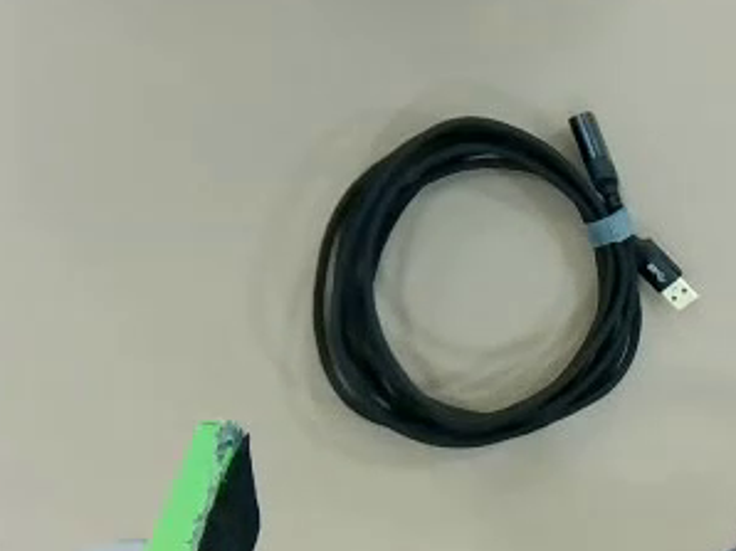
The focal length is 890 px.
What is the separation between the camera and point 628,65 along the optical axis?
375 millimetres

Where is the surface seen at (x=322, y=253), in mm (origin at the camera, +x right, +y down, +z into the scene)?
(-18, -9, 353)

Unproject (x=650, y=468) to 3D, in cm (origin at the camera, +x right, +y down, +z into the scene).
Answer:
(12.4, 8.7, 37.5)

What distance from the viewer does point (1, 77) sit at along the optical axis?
0.35 metres

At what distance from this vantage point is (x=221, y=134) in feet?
1.17

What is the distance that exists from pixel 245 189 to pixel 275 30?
2.64 inches

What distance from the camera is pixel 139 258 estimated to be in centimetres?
35.4

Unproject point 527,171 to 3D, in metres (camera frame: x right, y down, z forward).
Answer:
(0.065, -0.042, 0.359)

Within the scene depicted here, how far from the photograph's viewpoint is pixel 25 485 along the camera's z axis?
0.35m

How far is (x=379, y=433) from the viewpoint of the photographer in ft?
1.19

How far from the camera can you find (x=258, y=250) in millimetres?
359

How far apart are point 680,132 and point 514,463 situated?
164 millimetres

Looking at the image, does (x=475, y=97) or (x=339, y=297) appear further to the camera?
(x=475, y=97)

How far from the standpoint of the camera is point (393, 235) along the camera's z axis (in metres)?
0.36

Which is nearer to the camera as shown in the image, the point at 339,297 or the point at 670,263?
the point at 339,297

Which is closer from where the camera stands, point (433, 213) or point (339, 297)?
point (339, 297)

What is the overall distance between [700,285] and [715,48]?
11.1 cm

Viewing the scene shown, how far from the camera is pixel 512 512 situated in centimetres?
36.9

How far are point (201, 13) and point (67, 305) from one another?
0.432ft

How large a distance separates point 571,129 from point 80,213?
20.6cm

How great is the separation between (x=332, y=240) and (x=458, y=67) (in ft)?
0.30
